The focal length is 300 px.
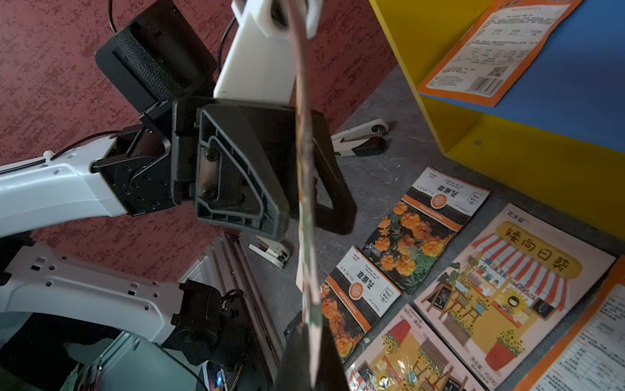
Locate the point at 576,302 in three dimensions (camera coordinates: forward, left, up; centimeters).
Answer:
(30.4, -26.1, -9.7)

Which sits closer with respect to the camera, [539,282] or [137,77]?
[137,77]

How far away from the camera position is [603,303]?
0.963 feet

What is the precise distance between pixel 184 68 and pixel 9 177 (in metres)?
0.19

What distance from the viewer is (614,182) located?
33.2cm

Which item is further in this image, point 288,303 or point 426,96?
point 288,303

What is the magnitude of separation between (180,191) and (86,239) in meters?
0.61

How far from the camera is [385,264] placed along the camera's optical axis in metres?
0.45

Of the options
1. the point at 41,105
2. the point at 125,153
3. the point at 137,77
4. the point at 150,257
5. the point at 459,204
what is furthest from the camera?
the point at 150,257

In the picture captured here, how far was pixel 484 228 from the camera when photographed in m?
0.40

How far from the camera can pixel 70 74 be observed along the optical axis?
520 millimetres

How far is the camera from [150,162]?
0.24 meters

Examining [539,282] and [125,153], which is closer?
[125,153]

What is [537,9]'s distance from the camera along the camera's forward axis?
34.2cm

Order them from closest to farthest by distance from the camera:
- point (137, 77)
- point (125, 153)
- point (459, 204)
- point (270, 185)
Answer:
point (270, 185)
point (137, 77)
point (125, 153)
point (459, 204)

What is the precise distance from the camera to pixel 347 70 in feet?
2.50

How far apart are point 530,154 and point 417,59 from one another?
0.20 m

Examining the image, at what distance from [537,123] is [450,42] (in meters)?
0.18

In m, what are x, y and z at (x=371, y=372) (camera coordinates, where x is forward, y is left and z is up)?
(0.384, -0.073, -0.202)

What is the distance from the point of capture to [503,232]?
0.38m

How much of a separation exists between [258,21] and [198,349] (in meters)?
0.42

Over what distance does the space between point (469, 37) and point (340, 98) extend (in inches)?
16.49

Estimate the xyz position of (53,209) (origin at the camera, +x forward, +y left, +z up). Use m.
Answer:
(0.269, 0.236, -0.011)
